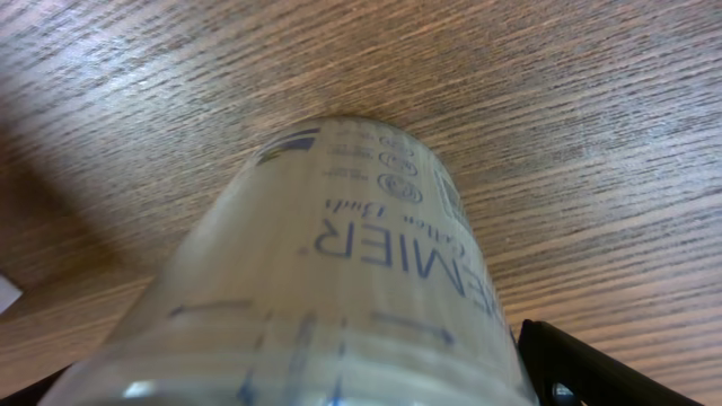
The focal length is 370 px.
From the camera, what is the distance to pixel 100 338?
0.164 m

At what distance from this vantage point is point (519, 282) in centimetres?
13.1

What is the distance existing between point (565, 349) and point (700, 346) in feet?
0.378

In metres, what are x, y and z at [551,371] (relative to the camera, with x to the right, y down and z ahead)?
(0.043, 0.038, 0.081)

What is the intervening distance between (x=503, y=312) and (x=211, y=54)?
0.135 meters

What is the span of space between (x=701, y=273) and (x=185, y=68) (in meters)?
0.178

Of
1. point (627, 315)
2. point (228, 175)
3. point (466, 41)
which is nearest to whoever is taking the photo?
point (466, 41)

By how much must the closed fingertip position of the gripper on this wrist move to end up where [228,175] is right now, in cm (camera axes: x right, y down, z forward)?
(-4.1, -4.3, 2.1)

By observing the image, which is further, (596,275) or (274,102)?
(596,275)

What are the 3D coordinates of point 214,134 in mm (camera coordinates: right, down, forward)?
(-43, -20, 109)

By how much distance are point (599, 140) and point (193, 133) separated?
0.118 metres

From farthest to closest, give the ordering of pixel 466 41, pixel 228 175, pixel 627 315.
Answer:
pixel 627 315 > pixel 228 175 > pixel 466 41

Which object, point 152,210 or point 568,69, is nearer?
point 568,69

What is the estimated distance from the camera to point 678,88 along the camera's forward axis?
0.310 feet

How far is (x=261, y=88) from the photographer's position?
10.2cm

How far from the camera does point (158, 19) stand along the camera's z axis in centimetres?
9.4

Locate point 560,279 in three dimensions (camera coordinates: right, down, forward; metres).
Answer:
(0.072, 0.028, 0.130)

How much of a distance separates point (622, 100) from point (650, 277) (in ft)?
0.227

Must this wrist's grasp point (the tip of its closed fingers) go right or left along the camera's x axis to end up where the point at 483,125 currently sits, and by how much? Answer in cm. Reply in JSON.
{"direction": "right", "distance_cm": 3.6}

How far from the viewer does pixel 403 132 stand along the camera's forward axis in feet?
0.337

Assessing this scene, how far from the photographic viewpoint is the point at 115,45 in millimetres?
98

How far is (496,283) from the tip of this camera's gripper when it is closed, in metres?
0.064

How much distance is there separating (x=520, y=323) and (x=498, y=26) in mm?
109

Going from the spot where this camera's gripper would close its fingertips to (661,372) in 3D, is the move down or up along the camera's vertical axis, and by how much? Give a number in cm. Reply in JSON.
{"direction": "down", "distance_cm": 3.7}

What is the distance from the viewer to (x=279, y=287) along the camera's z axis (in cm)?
5.5

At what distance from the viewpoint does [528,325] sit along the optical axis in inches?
3.64

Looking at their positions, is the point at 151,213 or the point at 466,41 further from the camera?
the point at 151,213
